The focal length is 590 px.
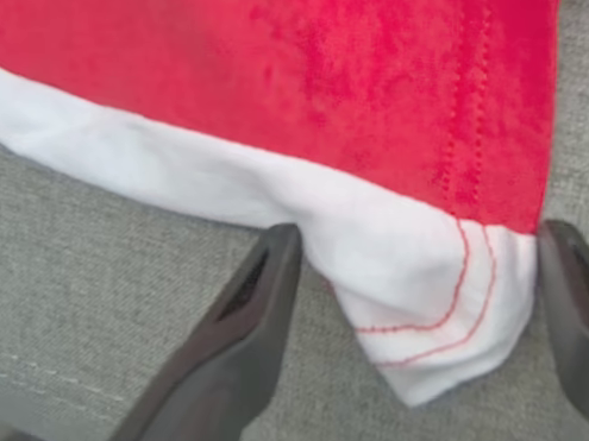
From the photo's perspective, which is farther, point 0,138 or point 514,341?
point 0,138

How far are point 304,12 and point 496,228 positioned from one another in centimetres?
5.2

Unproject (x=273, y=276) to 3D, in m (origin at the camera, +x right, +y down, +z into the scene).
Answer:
(-0.003, 0.008, 0.090)

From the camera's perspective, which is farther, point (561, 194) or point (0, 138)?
point (0, 138)

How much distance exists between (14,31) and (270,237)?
3.17 inches

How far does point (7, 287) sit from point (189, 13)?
7.6cm

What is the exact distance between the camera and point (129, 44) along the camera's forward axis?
0.123 meters

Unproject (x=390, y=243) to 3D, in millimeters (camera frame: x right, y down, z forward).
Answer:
(15, 4, 90)

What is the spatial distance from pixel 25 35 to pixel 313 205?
8.1 cm

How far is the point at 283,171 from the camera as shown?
99 millimetres

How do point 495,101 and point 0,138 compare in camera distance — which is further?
point 0,138

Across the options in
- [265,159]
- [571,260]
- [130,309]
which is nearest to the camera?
[571,260]

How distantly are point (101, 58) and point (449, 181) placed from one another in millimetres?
77

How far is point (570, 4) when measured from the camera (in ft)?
0.299

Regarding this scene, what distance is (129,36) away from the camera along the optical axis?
12.3 cm

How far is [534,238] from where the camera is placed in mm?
91

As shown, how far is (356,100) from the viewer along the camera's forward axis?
0.331 feet

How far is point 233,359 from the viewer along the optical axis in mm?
78

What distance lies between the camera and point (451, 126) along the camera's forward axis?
3.77 inches

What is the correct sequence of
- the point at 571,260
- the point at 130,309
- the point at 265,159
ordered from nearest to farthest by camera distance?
1. the point at 571,260
2. the point at 265,159
3. the point at 130,309

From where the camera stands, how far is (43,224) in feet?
0.460

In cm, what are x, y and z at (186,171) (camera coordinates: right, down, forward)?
(-1.9, -0.9, 11.3)
